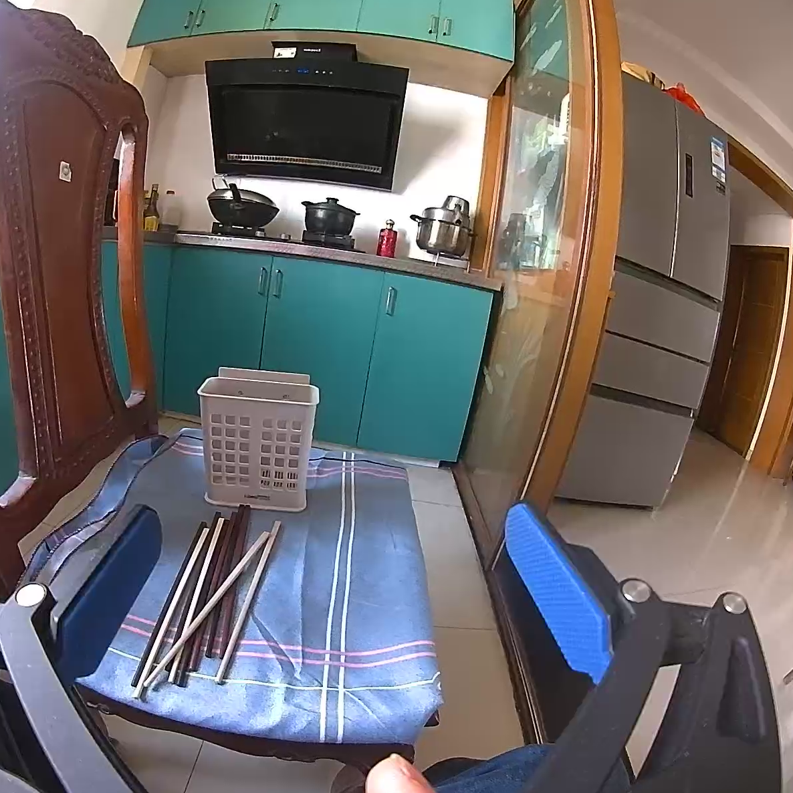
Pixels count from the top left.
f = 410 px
the green garment_width	not visible
cloth pixel	(362,597)
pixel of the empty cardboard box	not in this picture
the holder distance from lens	19.6 inches
